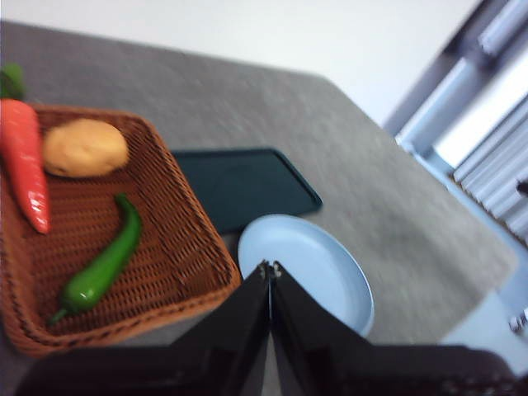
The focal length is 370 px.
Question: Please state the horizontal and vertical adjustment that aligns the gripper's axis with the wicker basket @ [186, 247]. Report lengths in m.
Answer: Left: 0.094 metres / down: 0.125 metres

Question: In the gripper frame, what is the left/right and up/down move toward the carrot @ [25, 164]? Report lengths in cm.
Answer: Left: 24.2 centimetres / down: 2.8 centimetres

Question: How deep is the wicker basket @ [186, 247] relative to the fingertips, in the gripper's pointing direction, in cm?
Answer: 26.4 centimetres

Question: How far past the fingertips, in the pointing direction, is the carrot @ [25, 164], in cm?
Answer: 25.4 centimetres

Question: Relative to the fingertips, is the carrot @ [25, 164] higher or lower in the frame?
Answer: Higher

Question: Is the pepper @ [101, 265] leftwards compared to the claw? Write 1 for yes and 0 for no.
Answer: 1

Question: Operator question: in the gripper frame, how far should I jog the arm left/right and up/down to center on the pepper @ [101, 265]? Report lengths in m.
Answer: Left: 0.155 metres / down: 0.106 metres

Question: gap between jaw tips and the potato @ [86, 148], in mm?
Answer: 359 millimetres

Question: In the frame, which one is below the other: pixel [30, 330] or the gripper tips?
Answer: Pixel [30, 330]

